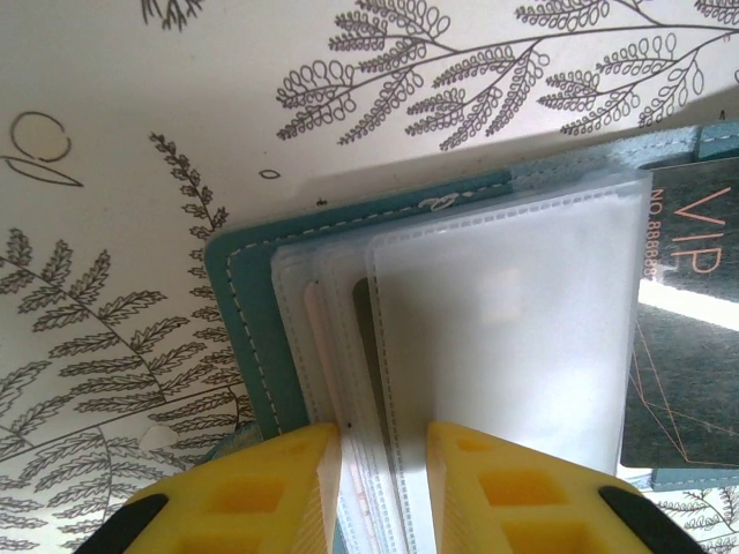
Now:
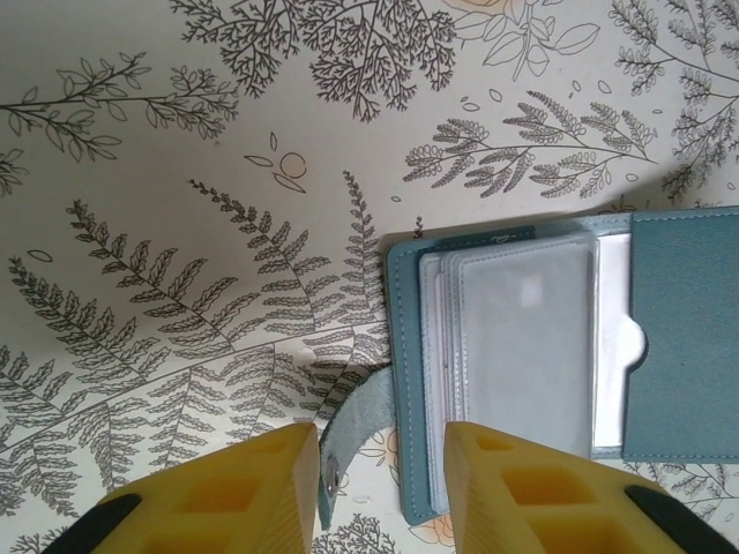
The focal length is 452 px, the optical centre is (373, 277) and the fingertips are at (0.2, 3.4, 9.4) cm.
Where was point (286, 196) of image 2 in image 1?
[46, 197]
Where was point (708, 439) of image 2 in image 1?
out of view
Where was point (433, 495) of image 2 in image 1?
out of view
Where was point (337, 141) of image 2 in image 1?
[122, 76]
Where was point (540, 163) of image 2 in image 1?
[561, 70]
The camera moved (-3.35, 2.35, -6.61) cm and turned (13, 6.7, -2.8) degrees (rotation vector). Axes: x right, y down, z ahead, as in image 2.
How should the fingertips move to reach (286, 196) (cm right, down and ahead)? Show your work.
In image 1: (46, 197)
Lens distortion: small
Corrected for the turn = (46, 197) rotated by (-13, -6.7, 2.8) degrees = (-32, 279)
Shift in x = -32 - 286 = -318 px
Pixels from centre = -32 - 373 = -405 px
Depth = (focal length * move right - pixels from centre * move ahead) / shift = (452 * (-3.35) - (-405) * (-6.61)) / (-318) = (-1514.2 - 2677.05) / (-318) = -4191.25 / (-318) = 13.2 cm
Right of the camera = (x - centre x) * depth / focal length = (286 - 373) * 13.2 / 452 = -2.5 cm
Down from the camera = (y - centre y) * depth / focal length = (196 - 277) * 13.2 / 452 = -2.4 cm
Offset = (right, down, depth) - fingertips = (-2.5, -2.4, 13.2) - (0.2, 3.4, 9.4) = (-2.7, -5.8, 3.8) cm
Would closing now pinch that exact spot? no
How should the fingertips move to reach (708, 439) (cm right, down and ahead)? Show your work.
In image 1: out of view, so can't triangulate
Depth ≈ 17.9 cm
Right of the camera ≈ 13.5 cm
Down from the camera ≈ 6.5 cm
Offset = (right, down, depth) - fingertips = (13.5, 6.5, 17.9) - (0.2, 3.4, 9.4) = (13.3, 3.1, 8.5) cm
Would closing now pinch that exact spot? no
